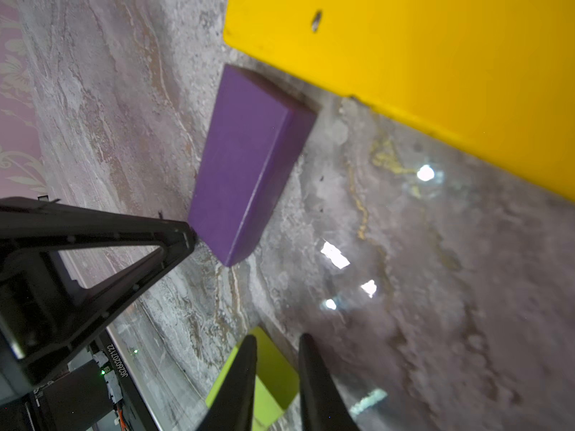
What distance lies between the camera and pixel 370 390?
0.280ft

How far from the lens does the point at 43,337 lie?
0.093m

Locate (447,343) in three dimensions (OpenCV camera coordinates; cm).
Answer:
(4.3, 3.2, 6.7)

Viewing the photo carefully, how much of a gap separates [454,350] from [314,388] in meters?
0.039

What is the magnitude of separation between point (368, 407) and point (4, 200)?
0.536 ft

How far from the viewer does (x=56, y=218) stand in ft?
0.302

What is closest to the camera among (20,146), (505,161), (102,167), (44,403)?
(505,161)

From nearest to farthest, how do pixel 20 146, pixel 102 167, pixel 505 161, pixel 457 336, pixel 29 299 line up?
pixel 505 161, pixel 457 336, pixel 29 299, pixel 102 167, pixel 20 146

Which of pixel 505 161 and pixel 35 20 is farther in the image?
pixel 35 20

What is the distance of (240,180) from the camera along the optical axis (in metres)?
0.077

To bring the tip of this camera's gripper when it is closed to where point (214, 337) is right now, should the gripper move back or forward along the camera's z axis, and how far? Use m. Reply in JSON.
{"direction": "forward", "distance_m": 0.044}

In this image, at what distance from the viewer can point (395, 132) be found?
6.3 centimetres

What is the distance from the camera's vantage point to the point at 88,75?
164 mm

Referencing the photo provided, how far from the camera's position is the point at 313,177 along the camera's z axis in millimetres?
79

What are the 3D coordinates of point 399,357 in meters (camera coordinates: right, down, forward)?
(0.034, 0.040, 0.076)

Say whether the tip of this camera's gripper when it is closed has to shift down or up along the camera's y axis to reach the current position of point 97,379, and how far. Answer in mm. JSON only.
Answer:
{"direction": "down", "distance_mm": 133}

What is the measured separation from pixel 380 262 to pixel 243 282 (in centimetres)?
6.4

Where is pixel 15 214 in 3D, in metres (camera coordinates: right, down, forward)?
(-0.104, 0.000, 0.087)

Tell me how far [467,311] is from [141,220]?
0.124 meters

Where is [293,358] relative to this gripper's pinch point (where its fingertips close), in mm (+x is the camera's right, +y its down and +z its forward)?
(7, 8, 9)

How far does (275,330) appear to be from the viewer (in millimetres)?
107

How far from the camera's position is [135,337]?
23.3cm

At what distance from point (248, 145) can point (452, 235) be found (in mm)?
58

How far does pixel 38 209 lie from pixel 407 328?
14.5 centimetres

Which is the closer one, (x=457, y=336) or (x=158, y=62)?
(x=457, y=336)

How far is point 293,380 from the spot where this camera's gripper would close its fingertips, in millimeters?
17

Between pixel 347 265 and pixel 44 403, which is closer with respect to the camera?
pixel 347 265
